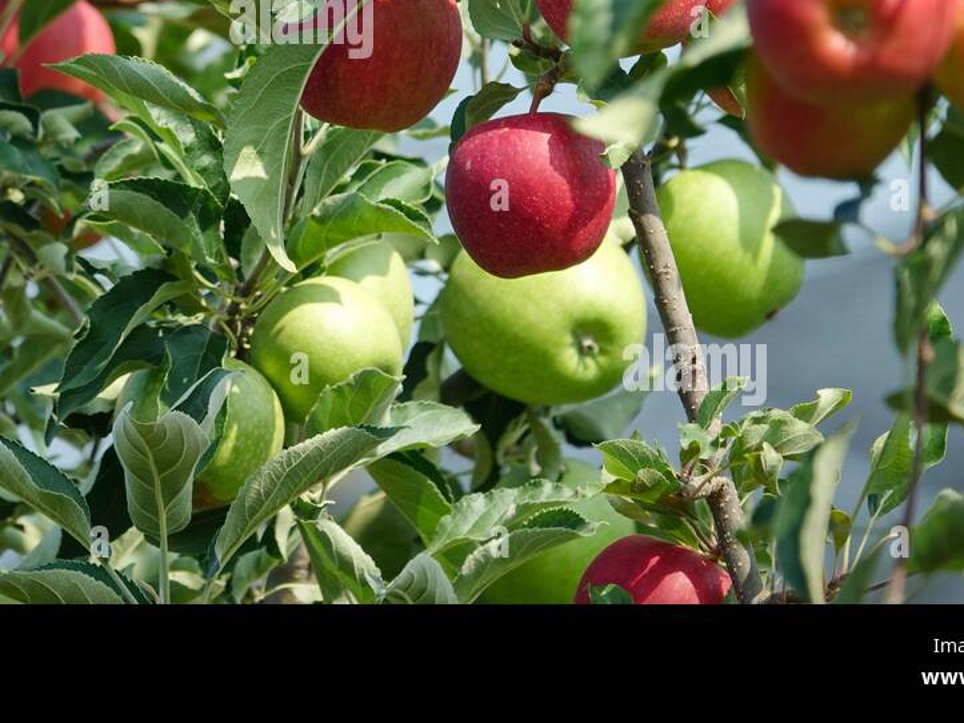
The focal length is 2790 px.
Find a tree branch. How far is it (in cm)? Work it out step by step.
Pixel: (683, 358)
Edge pixels: (635, 152), (750, 600)
Apparent size = √((750 − 635)² + (600 − 152)²) = 463 px
Physical size ≈ 18.7 cm
Depth = focal length × physical size ÷ apparent size = 2790 × 18.7 ÷ 463 = 112.7 cm
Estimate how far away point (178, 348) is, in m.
1.270
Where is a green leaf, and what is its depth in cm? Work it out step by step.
Pixel: (268, 140)
Edge pixels: (276, 46), (278, 263)
Apparent size = √((278 − 276)² + (263 − 46)²) = 217 px
Physical size ≈ 9.1 cm
Depth = focal length × physical size ÷ apparent size = 2790 × 9.1 ÷ 217 = 117.0 cm
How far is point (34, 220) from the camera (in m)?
1.419
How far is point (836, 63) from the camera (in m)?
0.809
